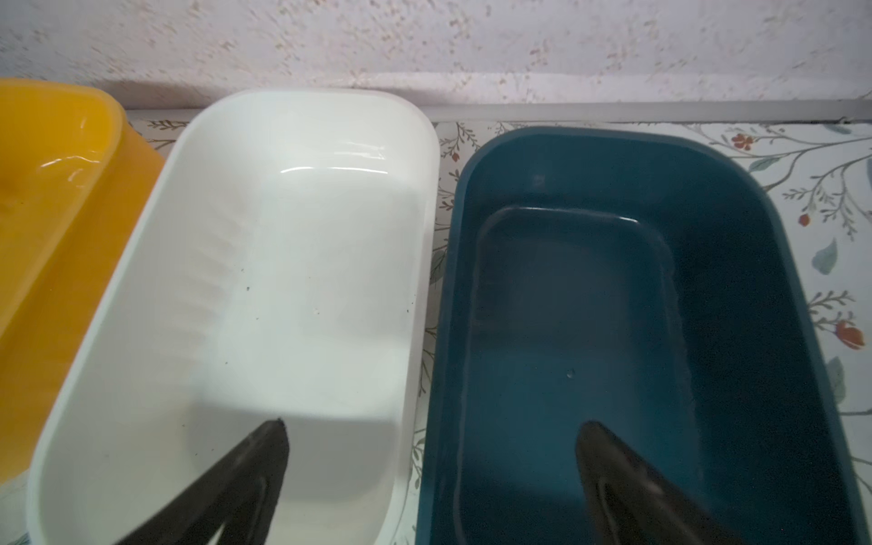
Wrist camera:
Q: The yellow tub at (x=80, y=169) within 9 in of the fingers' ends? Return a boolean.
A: False
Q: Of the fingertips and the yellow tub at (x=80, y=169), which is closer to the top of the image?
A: The yellow tub at (x=80, y=169)
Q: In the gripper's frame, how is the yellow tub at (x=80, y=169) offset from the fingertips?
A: 12.2 in left, then 1.6 in up, then 8.2 in forward
